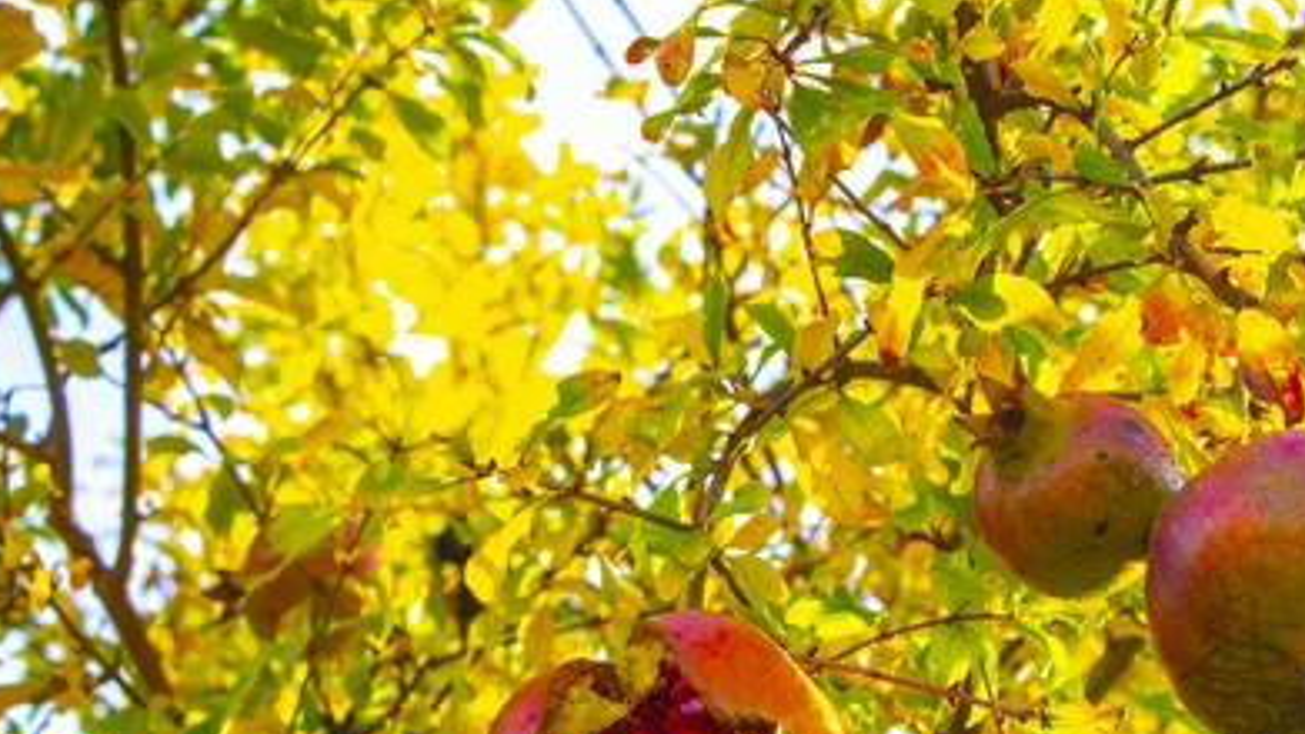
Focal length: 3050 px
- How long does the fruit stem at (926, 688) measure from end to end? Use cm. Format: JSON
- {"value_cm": 7.4}
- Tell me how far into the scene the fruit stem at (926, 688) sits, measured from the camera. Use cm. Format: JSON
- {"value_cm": 84.5}
